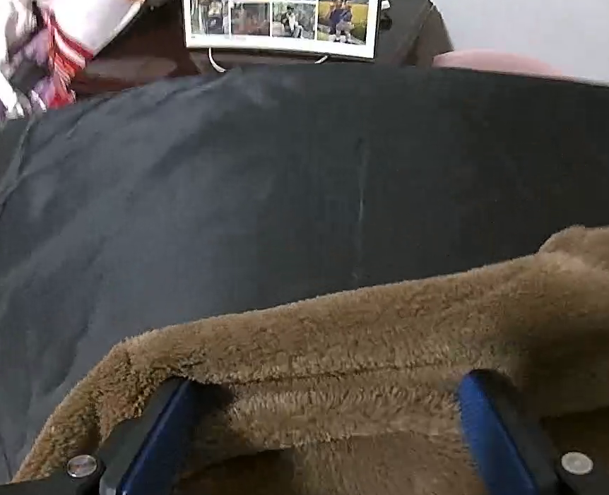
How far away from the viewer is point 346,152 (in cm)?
18.4

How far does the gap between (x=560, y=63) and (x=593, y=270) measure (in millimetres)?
768

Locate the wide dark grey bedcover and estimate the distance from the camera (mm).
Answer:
[265,205], 172 mm

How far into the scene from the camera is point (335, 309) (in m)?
0.108

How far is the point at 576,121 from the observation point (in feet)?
0.618

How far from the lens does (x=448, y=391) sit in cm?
10.5

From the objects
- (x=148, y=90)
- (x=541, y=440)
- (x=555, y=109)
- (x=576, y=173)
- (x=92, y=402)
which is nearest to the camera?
(x=541, y=440)

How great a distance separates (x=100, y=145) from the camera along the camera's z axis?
0.204 metres

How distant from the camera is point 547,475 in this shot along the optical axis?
6.1 centimetres

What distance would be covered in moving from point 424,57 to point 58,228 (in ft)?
2.554

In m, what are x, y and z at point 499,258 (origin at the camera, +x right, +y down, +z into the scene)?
(0.072, 0.004, 0.149)

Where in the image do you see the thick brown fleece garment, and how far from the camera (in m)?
(407, 347), 0.104 m

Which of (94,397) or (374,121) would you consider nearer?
(94,397)

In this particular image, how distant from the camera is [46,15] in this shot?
0.751 m

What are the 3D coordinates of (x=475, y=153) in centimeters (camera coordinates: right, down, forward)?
(7.5, -4.2, 17.9)

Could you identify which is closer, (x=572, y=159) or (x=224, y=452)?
(x=224, y=452)

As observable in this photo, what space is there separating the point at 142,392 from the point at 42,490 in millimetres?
44

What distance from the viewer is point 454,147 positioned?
181 millimetres
